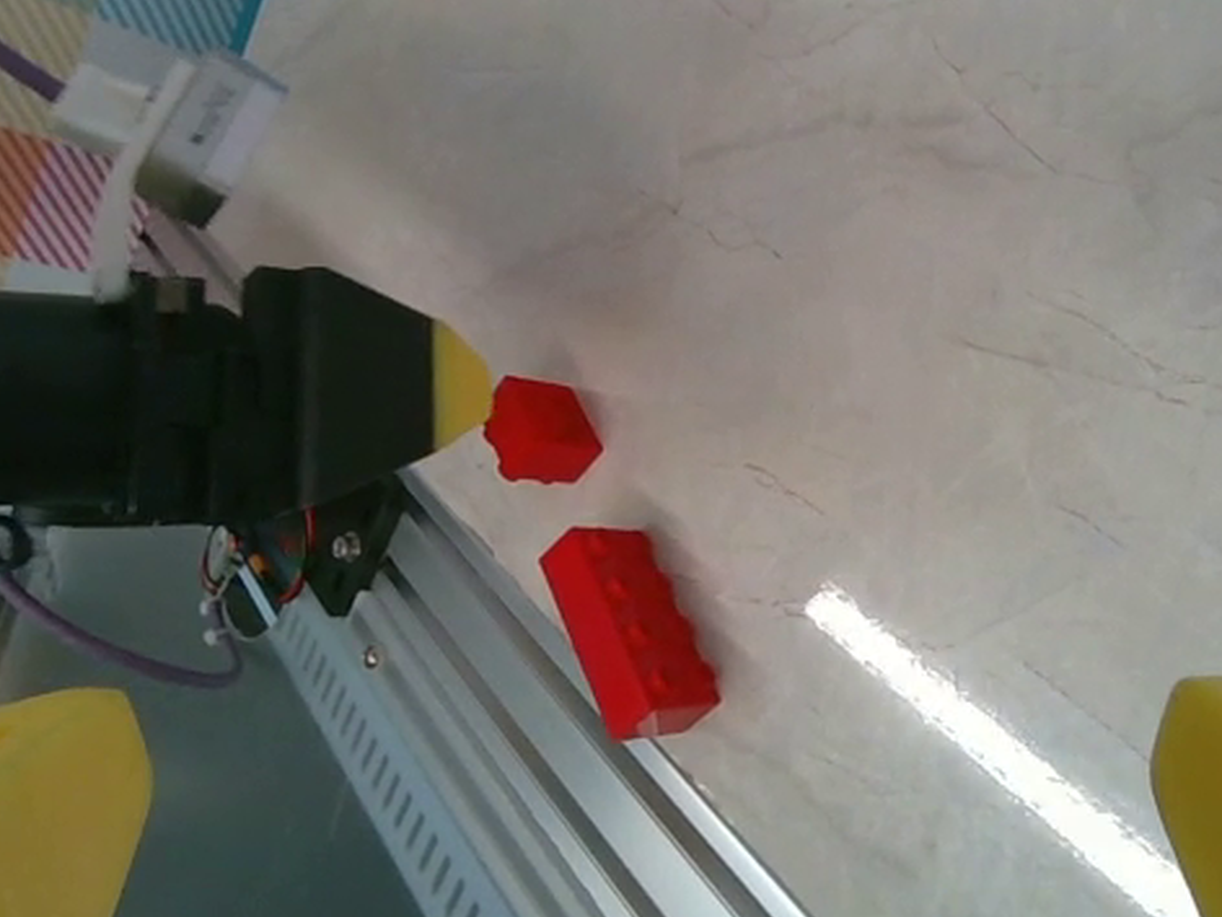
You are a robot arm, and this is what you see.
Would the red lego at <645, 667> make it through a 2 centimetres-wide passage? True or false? false
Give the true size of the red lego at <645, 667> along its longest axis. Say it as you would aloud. seven centimetres
